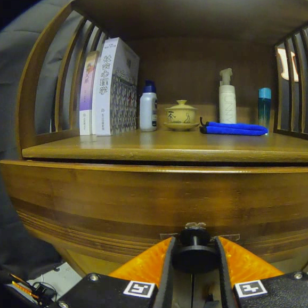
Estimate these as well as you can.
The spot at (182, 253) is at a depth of 4.2 inches.
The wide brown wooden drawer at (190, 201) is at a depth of 5.3 inches.
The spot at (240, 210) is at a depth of 5.1 inches.
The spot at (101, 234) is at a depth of 6.2 inches.
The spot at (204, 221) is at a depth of 5.3 inches.
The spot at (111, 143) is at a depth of 9.1 inches.
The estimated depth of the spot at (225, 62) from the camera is 16.9 inches.
